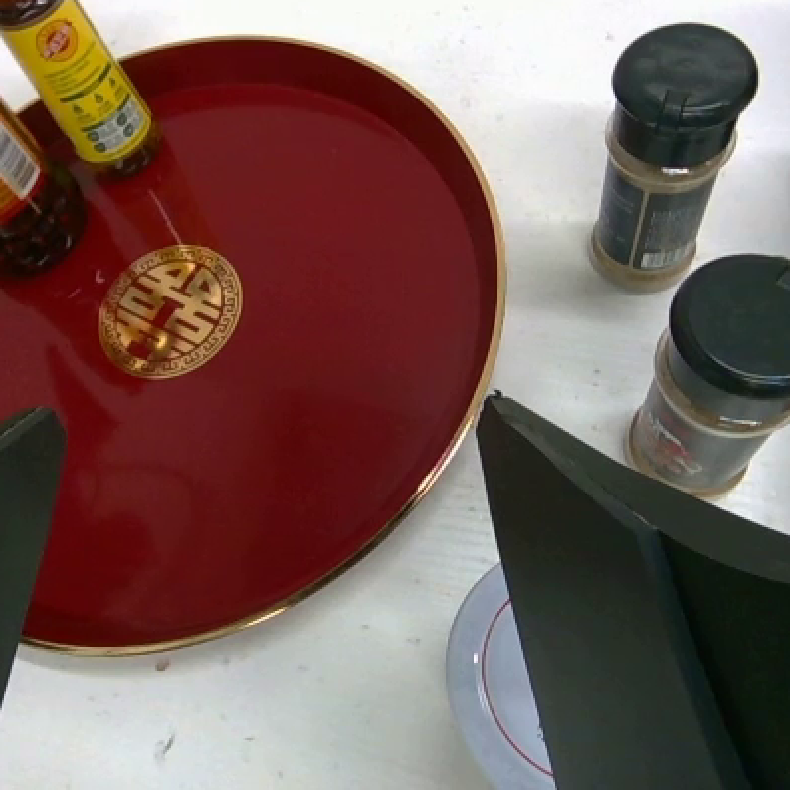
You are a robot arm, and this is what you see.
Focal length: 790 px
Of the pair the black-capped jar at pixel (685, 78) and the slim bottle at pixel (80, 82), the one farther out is the slim bottle.
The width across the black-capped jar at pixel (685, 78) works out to 0.036 m.
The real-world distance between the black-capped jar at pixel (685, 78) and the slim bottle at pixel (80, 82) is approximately 0.248 m.
